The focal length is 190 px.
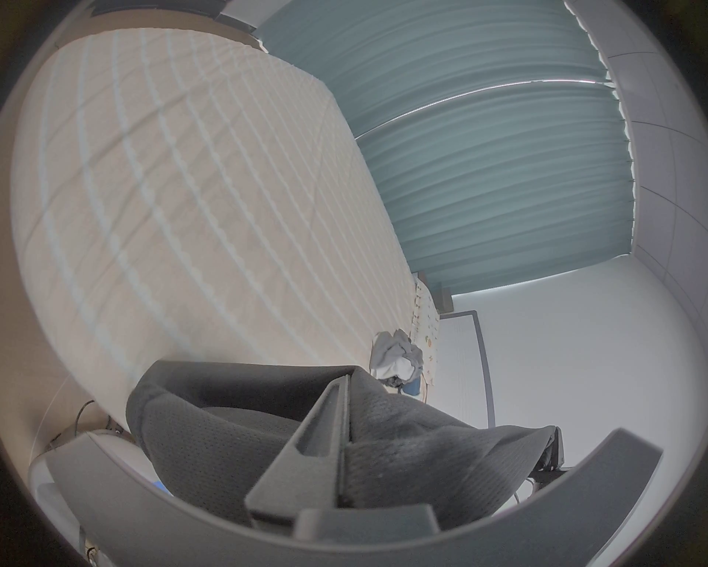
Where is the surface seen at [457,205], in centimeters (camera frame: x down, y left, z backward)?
(-63.5, -85.0, -138.6)

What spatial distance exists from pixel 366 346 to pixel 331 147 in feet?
2.69

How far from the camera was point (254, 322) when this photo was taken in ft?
1.01

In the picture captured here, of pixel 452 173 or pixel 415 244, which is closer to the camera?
pixel 452 173

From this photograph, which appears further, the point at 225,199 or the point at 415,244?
the point at 415,244

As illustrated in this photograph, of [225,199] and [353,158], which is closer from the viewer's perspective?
[225,199]

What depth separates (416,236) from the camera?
1.65 meters

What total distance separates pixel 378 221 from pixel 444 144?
882mm

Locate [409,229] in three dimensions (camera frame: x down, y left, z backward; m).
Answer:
(-0.485, -0.502, -1.635)

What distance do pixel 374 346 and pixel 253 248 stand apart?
511 mm

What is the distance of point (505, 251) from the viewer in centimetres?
143.7

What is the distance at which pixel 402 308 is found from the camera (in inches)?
42.12

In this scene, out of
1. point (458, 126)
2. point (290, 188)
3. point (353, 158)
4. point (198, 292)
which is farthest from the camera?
point (458, 126)

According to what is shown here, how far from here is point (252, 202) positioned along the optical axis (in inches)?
13.53

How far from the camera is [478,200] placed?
1300 mm

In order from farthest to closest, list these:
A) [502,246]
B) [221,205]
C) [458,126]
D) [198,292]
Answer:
[502,246], [458,126], [221,205], [198,292]

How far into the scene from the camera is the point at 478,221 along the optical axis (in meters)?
1.39

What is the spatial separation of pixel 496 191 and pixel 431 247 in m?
0.74

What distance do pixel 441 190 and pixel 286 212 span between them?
1399mm

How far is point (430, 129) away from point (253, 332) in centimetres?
165.2

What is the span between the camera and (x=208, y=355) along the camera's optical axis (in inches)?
8.90

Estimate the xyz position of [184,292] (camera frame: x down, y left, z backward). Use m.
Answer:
(0.012, 0.238, -0.216)

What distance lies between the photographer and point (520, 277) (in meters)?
1.50
